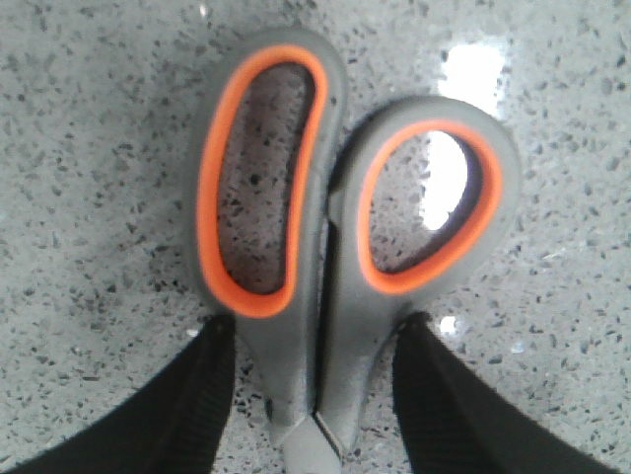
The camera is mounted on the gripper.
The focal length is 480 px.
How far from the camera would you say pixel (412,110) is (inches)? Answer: Roughly 4.5 in.
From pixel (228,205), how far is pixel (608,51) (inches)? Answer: Roughly 3.9 in.
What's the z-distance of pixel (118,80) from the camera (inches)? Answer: Roughly 4.8 in.
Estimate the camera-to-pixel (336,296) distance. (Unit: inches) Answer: Roughly 4.8 in.
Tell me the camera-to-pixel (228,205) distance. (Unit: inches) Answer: Roughly 5.0 in.
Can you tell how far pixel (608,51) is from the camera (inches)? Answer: Roughly 4.5 in.
